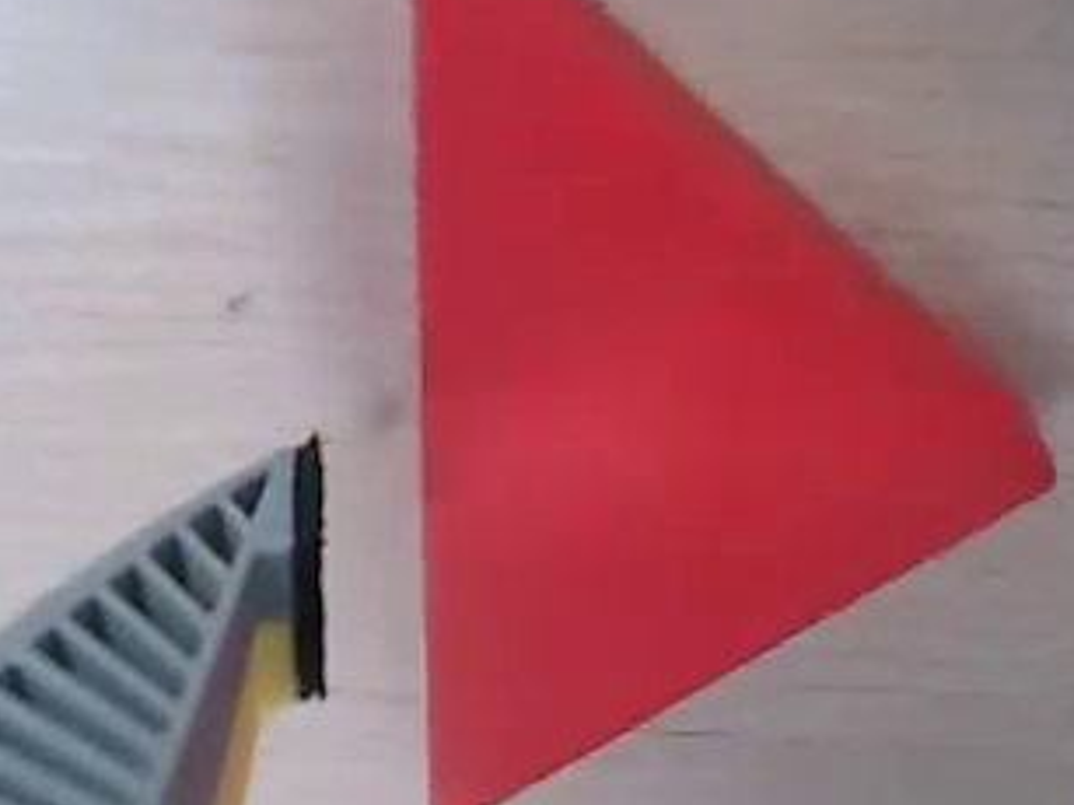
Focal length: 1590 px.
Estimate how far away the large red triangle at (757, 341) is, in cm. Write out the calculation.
True size ≈ 4.0 cm
Opposite edges: (416, 346), (969, 339)
Size in pixels = √((969 - 416)² + (346 - 339)²) = 553 px
Depth = focal length · true size / size in pixels = 1590 · 4.0 / 553 = 11.5 cm
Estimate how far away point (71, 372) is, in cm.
12.6
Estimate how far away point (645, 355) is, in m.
0.111
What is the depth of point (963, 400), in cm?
11.1
